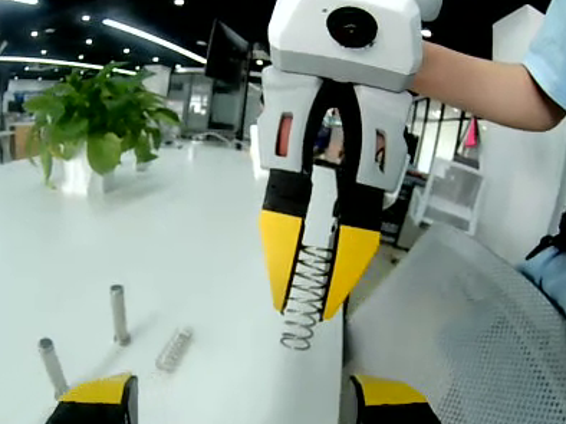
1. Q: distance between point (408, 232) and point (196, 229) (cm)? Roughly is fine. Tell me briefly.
~263 centimeters
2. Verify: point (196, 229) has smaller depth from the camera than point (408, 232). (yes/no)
yes
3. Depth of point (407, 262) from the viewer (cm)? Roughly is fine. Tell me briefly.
Approximately 31 centimeters.
